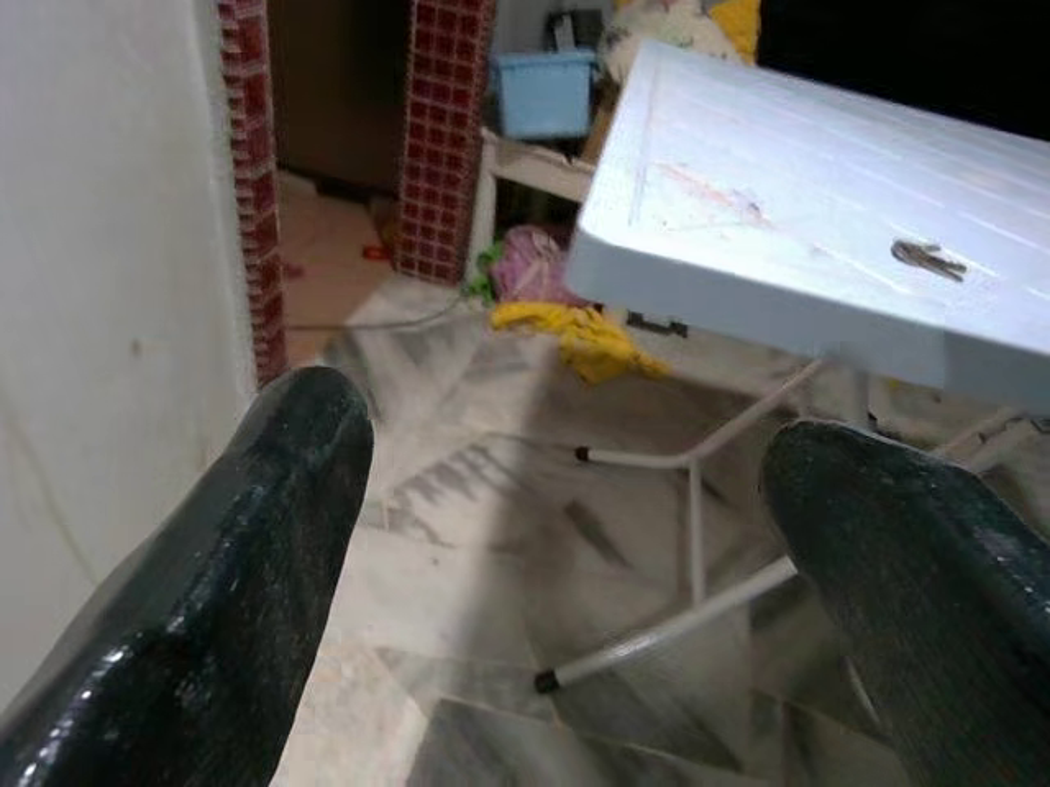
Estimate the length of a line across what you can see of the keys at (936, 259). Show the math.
True size ≈ 5.2 cm
Edge pixels: (892, 244), (966, 270)
Size in pixels = √((966 - 892)² + (270 - 244)²) = 78 px
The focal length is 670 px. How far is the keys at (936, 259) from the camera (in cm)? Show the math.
Depth = focal length × true size / size in pixels = 670 × 5.2 / 78 = 44.7 cm
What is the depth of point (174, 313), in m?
0.680
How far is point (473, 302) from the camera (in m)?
1.627
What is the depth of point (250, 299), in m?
0.776
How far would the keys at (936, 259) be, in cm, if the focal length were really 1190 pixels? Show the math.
Depth = focal length × true size / size in pixels = 1190 × 5.2 / 78 = 79.3 cm
